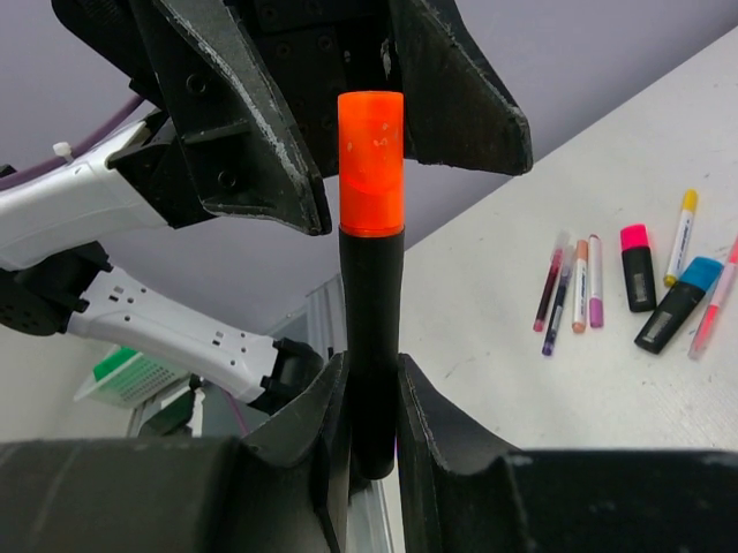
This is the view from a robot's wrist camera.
At what distance from the camera does the thin pink pen located at (718,294) appear?
A) 25.2 cm
B) 66.3 cm
C) 40.9 cm
D) 15.6 cm
Answer:
C
What's the camera's distance to the orange cap located at (370,161)?
A) 16.0 cm
B) 25.9 cm
C) 9.9 cm
Answer:
C
Measure the straight-line distance from the white pen located at (678,248) to the thin pink pen located at (718,294).
A) 1.3 cm
B) 6.2 cm
C) 2.9 cm
Answer:
B
Report the depth value at the blue cap located at (699,273).
A) 28.2 cm
B) 41.8 cm
Answer:
B
Find out if the spot at pixel (149,350) is farther than 70 cm from the camera
A) No
B) Yes
Answer:
A
How much distance separates the camera from the yellow cap located at (688,201)?
A) 23.4 cm
B) 47.8 cm
Answer:
B
Need depth of the white pen located at (678,248) from the camera.
A) 210.3 cm
B) 45.1 cm
C) 97.4 cm
D) 20.9 cm
Answer:
B
I need to know: is the pink cap located at (633,237) nearer the camera than the spot at pixel (374,288) is?
A) Yes
B) No
Answer:
B
